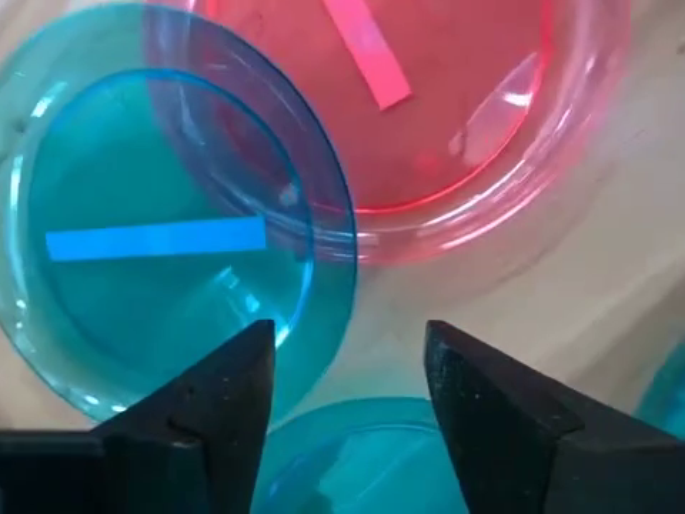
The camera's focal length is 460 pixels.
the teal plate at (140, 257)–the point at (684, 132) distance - 194 mm.
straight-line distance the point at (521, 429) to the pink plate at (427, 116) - 120 mm.
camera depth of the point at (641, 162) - 159 mm.
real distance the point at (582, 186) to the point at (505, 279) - 40 mm.
